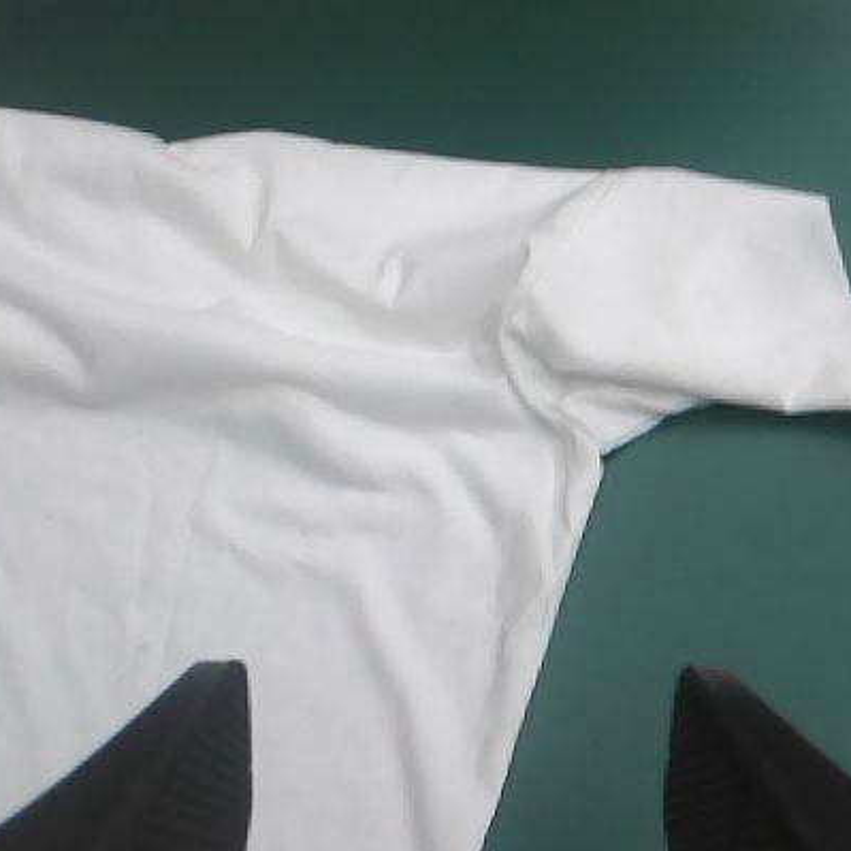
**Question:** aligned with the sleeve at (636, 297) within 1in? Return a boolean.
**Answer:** false

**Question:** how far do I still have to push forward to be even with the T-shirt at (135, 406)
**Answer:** 33.5cm

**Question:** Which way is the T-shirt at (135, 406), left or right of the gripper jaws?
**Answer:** left

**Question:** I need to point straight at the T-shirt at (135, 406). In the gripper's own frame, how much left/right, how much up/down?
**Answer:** 13.8cm to the left, 6.6cm down

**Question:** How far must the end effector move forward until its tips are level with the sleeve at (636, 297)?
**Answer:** 34.2cm

